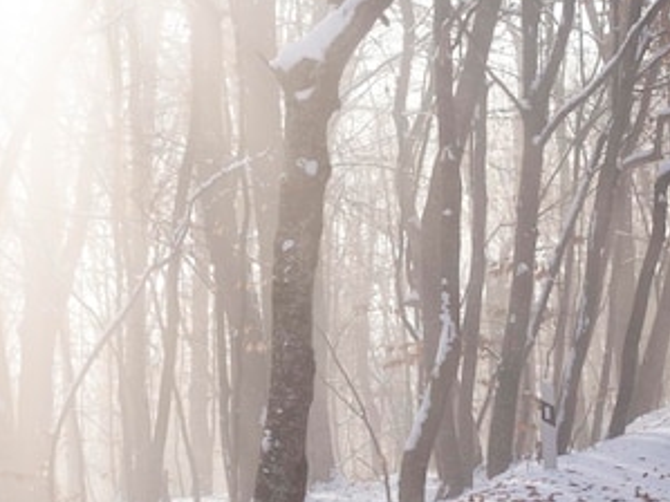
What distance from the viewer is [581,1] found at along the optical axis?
24156 mm

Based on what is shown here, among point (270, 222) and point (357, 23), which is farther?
point (270, 222)

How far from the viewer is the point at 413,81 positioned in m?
26.5

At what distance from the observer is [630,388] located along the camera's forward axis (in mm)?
17206

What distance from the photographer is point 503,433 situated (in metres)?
15.7

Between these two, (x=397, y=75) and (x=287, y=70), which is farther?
(x=397, y=75)

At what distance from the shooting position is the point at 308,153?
9.09 m

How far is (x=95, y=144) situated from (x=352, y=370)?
22.2 meters

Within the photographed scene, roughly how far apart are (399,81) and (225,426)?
22.9 feet

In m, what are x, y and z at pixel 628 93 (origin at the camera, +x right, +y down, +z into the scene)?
(3.81, -2.06, 16.33)

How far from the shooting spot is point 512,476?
13.1m

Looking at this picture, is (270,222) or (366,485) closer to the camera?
(270,222)

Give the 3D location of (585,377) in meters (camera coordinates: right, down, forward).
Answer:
(9.39, 4.74, 46.87)

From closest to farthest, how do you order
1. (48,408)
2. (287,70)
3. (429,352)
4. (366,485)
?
(287,70) → (429,352) → (366,485) → (48,408)

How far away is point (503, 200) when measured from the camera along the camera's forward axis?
1758 inches

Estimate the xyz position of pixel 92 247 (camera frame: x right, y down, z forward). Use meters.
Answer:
(-6.79, -0.10, 34.58)

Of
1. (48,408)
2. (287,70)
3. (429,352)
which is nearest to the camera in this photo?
(287,70)

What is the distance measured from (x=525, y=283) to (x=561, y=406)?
141 inches

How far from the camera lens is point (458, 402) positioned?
1860 cm

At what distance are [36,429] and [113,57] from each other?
892 centimetres

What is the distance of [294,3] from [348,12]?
19.1 metres

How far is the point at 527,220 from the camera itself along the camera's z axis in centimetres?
1558

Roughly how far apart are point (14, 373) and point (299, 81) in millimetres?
48200
